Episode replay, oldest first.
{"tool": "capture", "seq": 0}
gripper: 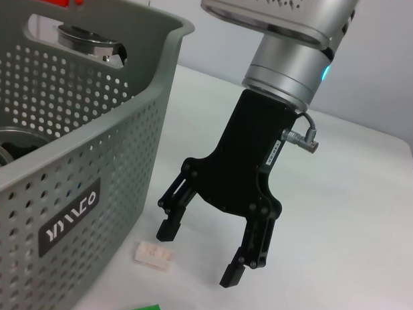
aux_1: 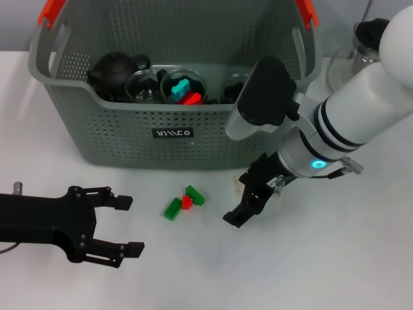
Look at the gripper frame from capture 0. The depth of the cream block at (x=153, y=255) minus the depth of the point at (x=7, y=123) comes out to -9.3 centimetres.
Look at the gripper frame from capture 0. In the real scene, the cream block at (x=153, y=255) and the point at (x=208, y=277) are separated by 5.2 centimetres, point to point.
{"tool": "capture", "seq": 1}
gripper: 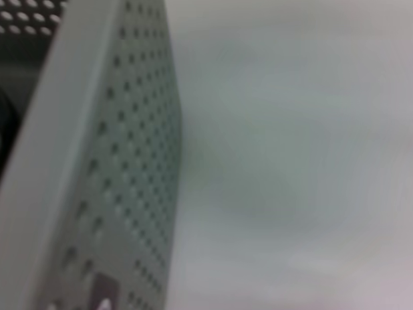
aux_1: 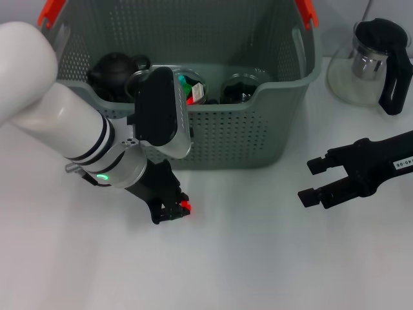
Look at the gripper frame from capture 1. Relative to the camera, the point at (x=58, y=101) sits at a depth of 6.8 centimetres.
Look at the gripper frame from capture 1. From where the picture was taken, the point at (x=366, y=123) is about 24.0 centimetres away.
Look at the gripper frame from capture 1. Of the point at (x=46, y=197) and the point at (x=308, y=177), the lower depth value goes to the point at (x=46, y=197).
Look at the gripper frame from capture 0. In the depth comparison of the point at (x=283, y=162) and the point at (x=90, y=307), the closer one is the point at (x=90, y=307).
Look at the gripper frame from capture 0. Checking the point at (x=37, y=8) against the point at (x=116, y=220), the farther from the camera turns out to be the point at (x=37, y=8).
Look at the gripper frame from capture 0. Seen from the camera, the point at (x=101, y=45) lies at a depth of 51.8 centimetres.
